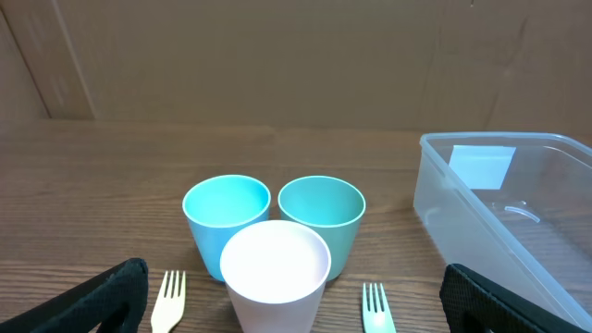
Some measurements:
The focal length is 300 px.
Which is nearest the camera out of the spot at [62, 275] and the spot at [43, 73]?
Answer:
spot at [62, 275]
